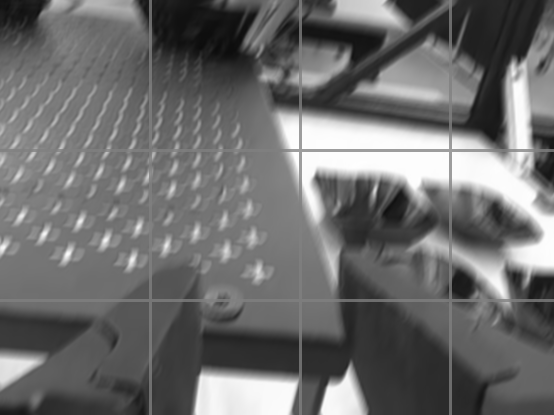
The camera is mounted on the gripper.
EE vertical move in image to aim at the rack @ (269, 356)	down
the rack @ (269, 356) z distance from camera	12 cm
